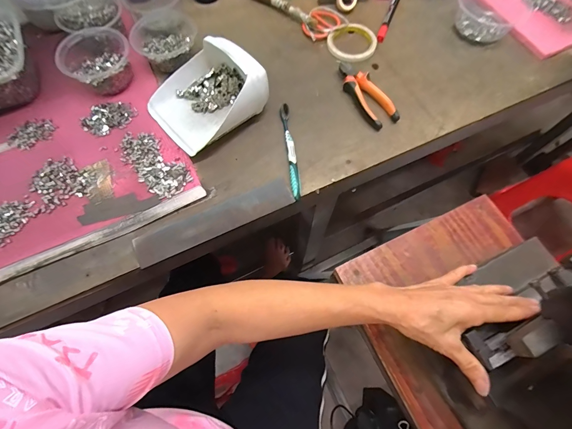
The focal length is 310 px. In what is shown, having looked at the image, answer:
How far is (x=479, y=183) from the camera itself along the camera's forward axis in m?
1.19

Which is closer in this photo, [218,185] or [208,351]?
[208,351]

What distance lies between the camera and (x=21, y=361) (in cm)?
19.8

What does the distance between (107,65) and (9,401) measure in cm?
55.1

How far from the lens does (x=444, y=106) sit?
21.84 inches

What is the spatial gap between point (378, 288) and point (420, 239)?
190 millimetres

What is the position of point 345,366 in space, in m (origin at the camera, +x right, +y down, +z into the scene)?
(0.196, 0.500, 1.005)

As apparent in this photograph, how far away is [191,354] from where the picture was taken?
1.030 feet

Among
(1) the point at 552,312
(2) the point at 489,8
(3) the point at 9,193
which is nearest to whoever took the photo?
(1) the point at 552,312

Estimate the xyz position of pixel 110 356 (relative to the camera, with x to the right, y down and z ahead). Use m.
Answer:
(-0.137, 0.112, 0.240)

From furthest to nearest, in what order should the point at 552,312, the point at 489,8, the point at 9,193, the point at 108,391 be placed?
the point at 489,8
the point at 9,193
the point at 552,312
the point at 108,391

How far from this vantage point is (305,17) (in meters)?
0.61

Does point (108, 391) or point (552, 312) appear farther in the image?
point (552, 312)

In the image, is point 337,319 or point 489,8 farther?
point 489,8

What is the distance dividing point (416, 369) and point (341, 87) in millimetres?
481

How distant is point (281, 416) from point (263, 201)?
0.36 meters

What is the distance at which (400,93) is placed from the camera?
1.835 feet

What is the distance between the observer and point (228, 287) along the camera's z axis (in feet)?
1.18

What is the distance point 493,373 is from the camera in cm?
33.5

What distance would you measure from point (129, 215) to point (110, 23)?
0.34 meters

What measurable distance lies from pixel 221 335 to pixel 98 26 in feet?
1.79

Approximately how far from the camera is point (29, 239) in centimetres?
45.0

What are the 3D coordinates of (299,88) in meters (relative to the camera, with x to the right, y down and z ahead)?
(0.024, -0.230, 0.561)
